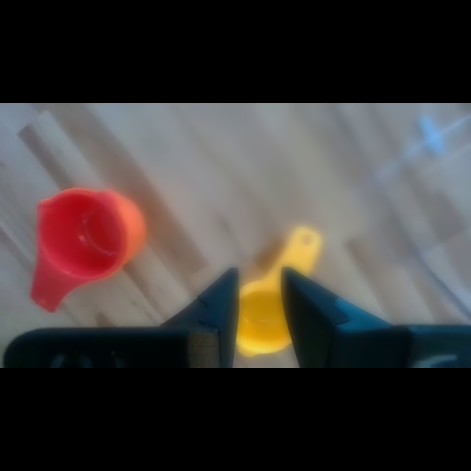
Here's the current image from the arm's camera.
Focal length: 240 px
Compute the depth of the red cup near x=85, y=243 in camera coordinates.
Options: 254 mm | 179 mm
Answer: 254 mm
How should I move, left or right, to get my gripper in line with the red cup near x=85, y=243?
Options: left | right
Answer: left
